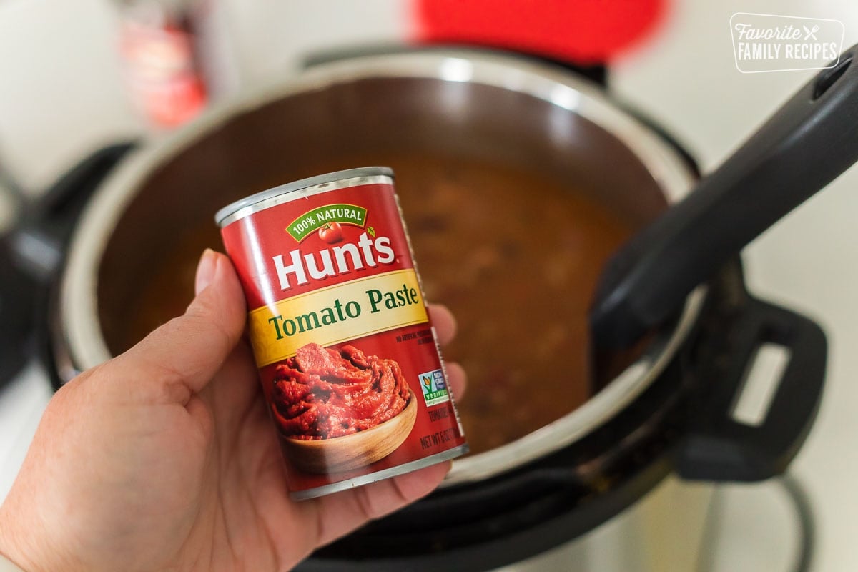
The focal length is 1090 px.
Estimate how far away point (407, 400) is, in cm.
30.7
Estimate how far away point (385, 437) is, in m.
0.304
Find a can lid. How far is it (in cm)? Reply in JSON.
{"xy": [295, 186], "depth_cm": 30.4}
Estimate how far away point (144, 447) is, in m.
0.303
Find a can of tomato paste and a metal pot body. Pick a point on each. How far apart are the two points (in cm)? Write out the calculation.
Can of tomato paste: pixel (342, 332), depth: about 30.3 cm
Metal pot body: pixel (376, 124), depth: about 50.2 cm
Gap in the image plane: about 8.7 cm
Depth gap = 50.2 - 30.3 = 19.9 cm
Distance = sqrt(gap in the image plane^2 + depth gap^2) = sqrt(8.7^2 + 19.9^2) = 21.7 cm
